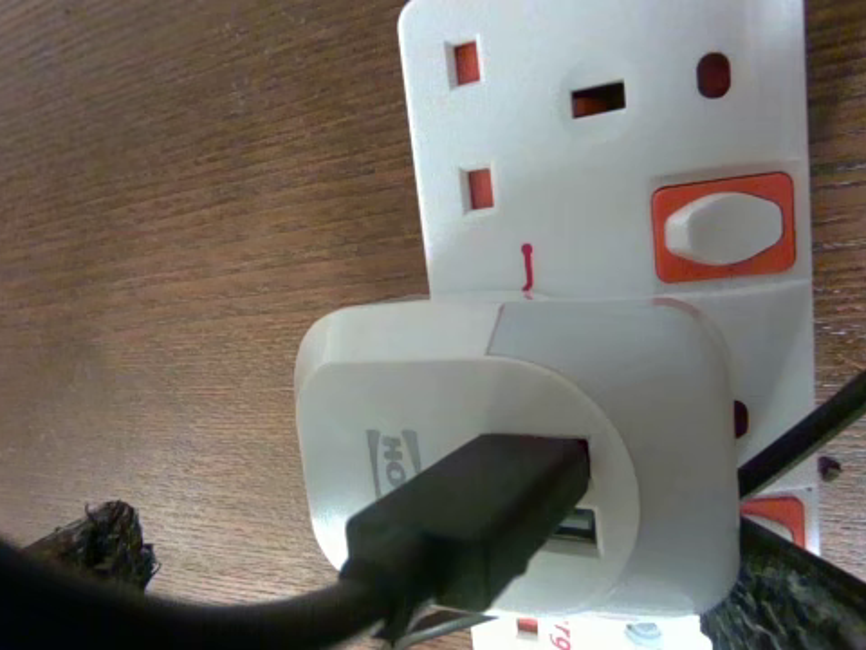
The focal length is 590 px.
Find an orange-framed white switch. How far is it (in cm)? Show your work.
Pixel: (722, 224)
Opposite edges: (654, 235), (792, 221)
Apparent span = sqrt((792 - 654)^2 + (235 - 221)^2) = 139 px
Real span: about 2.1 cm
Depth = focal length * real span / apparent span = 590 * 2.1 / 139 = 8.9 cm
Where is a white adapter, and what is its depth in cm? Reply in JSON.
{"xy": [551, 394], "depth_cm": 7.3}
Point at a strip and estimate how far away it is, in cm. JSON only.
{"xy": [605, 109], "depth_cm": 9.8}
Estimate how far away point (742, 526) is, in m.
0.084
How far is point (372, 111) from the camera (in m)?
0.144
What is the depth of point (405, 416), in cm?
8.3
